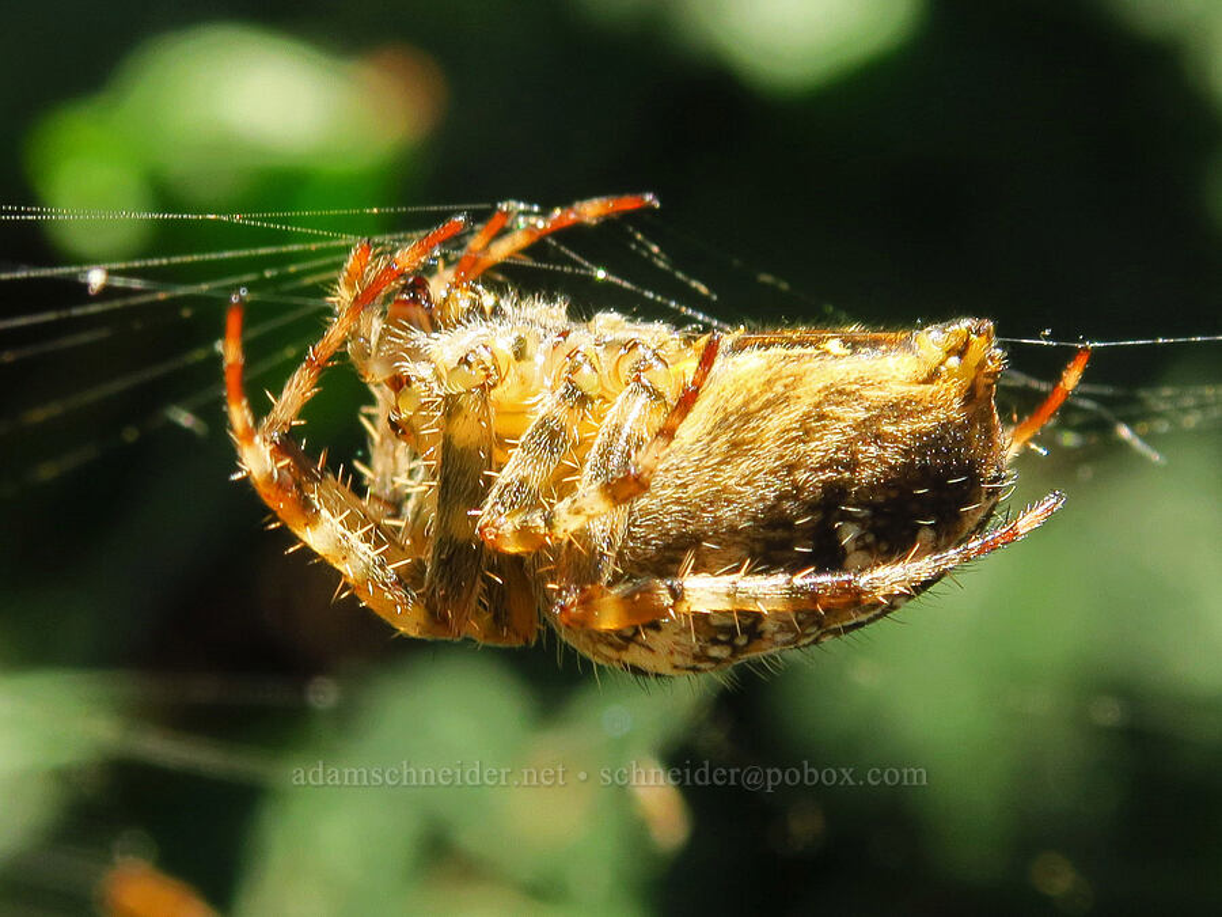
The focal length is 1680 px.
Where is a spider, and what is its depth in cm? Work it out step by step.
Location: (632, 459)
Edges: (231, 425), (1059, 500)
Apparent size = √((1059 − 231)² + (500 − 425)²) = 831 px
Actual size ≈ 2.0 cm
Depth = focal length × actual size / apparent size = 1680 × 2.0 / 831 = 4.0 cm
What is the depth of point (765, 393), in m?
0.04
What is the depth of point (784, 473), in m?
0.04
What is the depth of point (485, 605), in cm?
4.4
